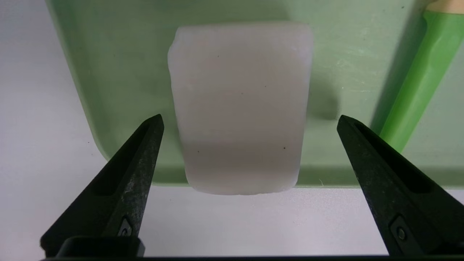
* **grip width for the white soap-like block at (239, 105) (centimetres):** 5.9
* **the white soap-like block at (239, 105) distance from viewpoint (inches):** 4.0
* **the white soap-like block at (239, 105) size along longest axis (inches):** 3.3
